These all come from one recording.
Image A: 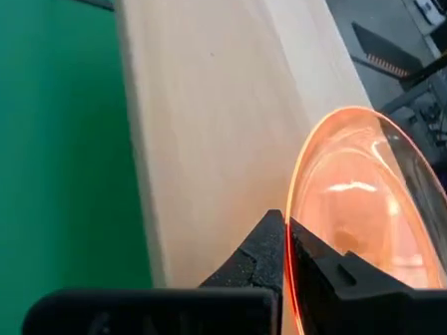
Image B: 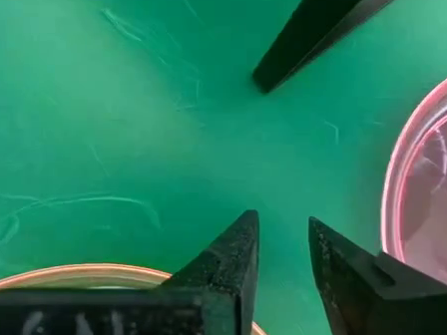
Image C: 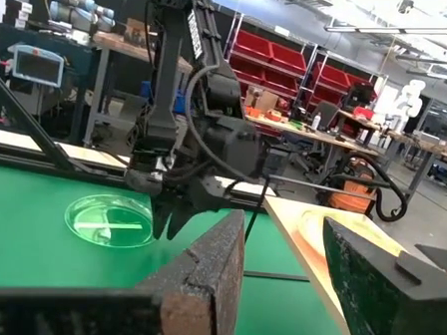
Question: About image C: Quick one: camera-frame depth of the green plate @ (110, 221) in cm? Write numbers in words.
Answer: Fifty-four centimetres

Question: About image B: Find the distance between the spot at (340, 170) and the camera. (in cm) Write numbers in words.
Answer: Thirteen centimetres

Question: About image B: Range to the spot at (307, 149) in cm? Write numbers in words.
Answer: Thirteen centimetres

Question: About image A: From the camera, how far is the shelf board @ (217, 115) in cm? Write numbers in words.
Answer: Fifteen centimetres

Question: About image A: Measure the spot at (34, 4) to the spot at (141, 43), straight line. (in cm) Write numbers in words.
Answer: Twenty-two centimetres

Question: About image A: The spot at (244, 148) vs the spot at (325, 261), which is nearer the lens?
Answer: The spot at (325, 261)

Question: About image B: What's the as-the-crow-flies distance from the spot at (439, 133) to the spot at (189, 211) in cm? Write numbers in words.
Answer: Twelve centimetres

